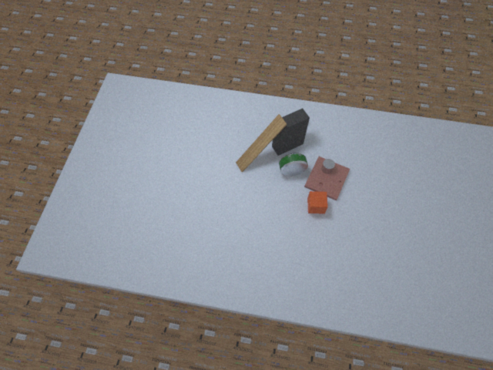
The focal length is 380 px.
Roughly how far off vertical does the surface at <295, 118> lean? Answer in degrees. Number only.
89
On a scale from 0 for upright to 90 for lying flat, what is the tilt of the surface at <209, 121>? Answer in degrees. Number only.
90
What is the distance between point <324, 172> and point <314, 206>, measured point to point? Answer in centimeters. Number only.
14.1
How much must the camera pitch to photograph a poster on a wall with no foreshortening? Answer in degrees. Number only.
63
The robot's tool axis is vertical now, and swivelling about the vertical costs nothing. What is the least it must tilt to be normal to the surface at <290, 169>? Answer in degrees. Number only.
89
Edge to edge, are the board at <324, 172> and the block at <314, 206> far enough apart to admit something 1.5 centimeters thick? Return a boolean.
False
